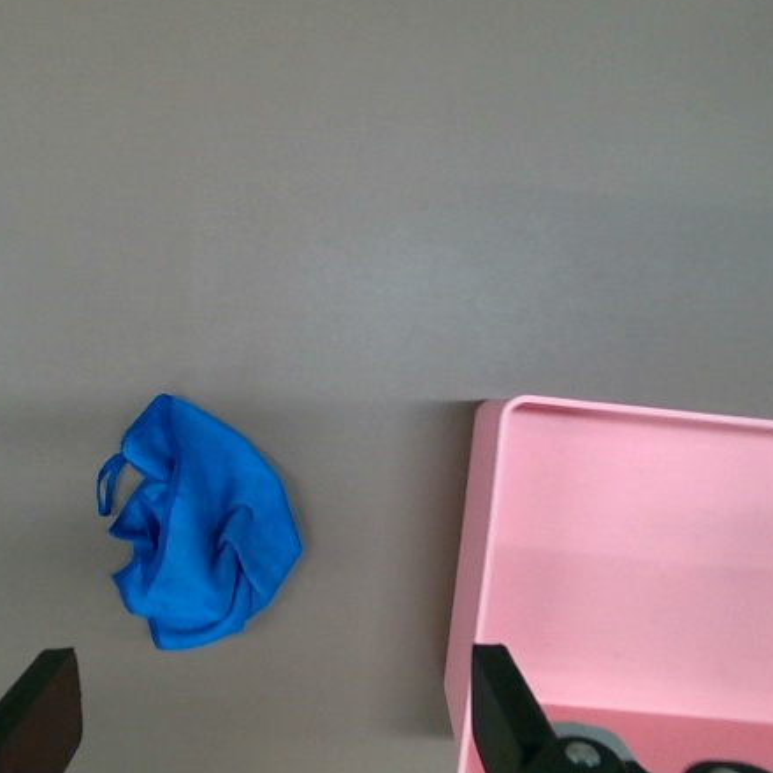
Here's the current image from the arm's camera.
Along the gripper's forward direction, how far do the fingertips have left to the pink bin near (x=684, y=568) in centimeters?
Roughly 31.8 centimeters.
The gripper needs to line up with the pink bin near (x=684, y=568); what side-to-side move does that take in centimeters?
28.0 centimeters to the right.
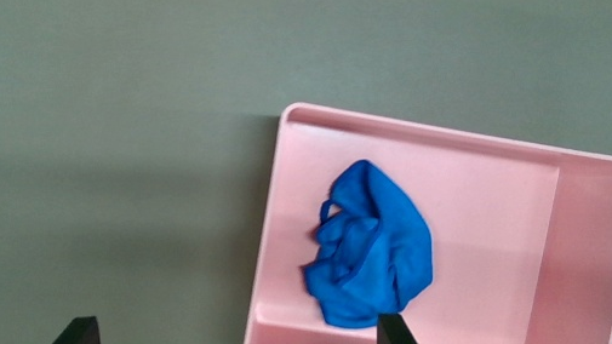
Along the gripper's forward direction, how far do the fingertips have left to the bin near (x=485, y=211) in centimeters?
Roughly 33.2 centimeters.
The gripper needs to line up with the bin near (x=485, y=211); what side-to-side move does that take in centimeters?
24.6 centimeters to the right.
